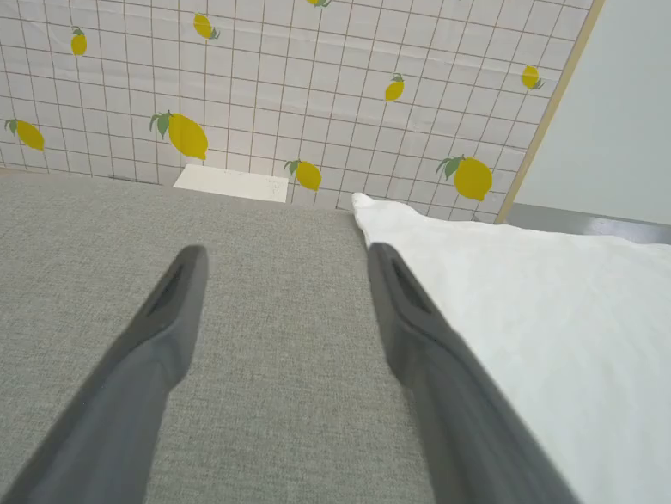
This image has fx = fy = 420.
(1) Say whether the spot at (606, 225) sits closer to the lens than the spot at (289, 113) does.
A) Yes
B) No
Solution: B
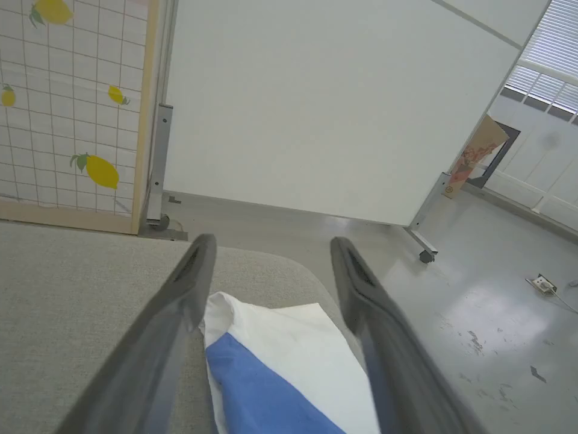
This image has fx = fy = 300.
(2) Say whether the spot at (302, 205) sits closer to the lens than the garment near (268, 367) does.
A) Yes
B) No
Solution: B
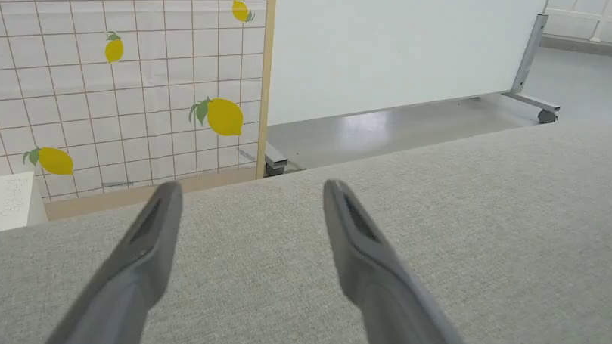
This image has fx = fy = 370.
(3) Say whether the lemon-patterned tiled screen near (4, 44) sits closer to the lens than the spot at (47, 119) does.
A) No
B) Yes
Solution: B
